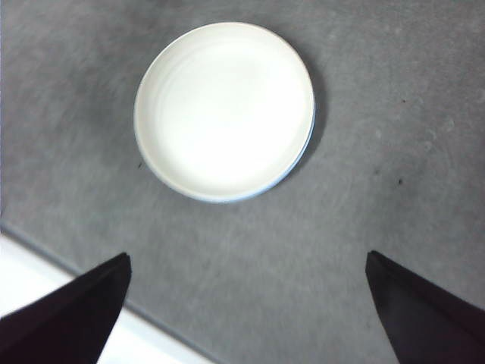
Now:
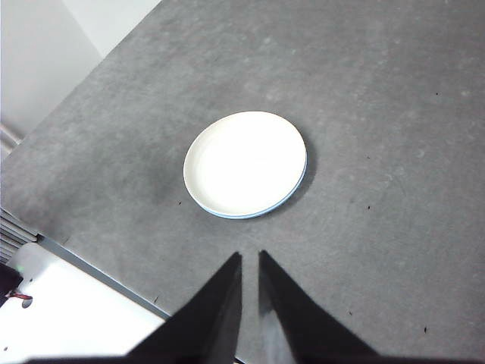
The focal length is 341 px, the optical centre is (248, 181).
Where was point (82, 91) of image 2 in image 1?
out of view
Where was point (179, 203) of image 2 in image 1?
[139, 166]
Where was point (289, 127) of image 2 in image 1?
[289, 50]
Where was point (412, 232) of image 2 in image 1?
[457, 221]
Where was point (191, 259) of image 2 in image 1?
[164, 247]
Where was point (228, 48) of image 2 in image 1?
out of view
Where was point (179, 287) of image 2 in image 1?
[153, 282]
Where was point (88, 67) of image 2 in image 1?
out of view
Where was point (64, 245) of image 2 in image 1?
[0, 221]
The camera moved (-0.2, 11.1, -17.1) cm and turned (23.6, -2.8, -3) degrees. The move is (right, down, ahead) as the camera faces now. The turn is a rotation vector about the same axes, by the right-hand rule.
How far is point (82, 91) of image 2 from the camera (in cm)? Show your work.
Match in image 1: out of view, so can't triangulate
Estimated depth ≈ 83.5 cm
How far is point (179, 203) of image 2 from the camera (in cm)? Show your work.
Match in image 1: (139, 166)
Lens distortion: small
Without the rotation = (139, 166) rotated by (-23.6, 2.8, 3) degrees = (148, 306)
Shift in y = 306 - 203 = 103 px
Pixels from centre = 306 - 181 = 125 px
Depth = (focal length * move down - pixels from centre * move ahead) / shift = (341 * 11.1 - 125 * (-17.1)) / 103 = (3785.1 - (-2137.5)) / 103 = 5922.6 / 103 = 57.5 cm
